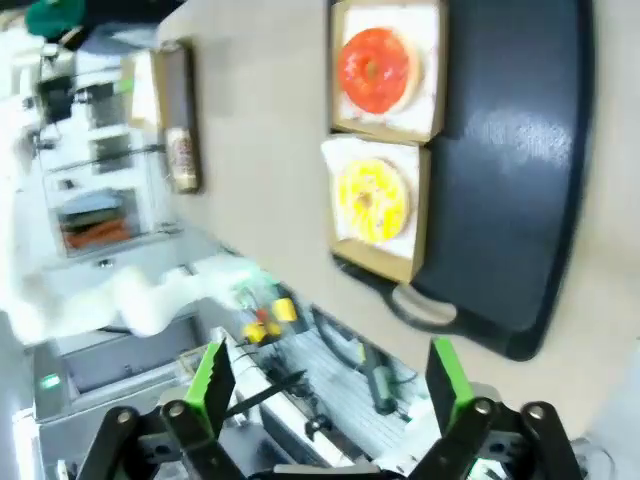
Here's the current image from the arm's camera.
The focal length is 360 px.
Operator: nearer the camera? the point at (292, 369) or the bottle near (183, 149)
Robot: the bottle near (183, 149)
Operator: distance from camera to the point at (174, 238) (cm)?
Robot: 425.8 cm
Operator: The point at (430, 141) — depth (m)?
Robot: 0.340 m
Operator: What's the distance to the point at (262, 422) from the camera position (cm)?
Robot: 124.9 cm
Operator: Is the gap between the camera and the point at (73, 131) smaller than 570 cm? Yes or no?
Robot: yes
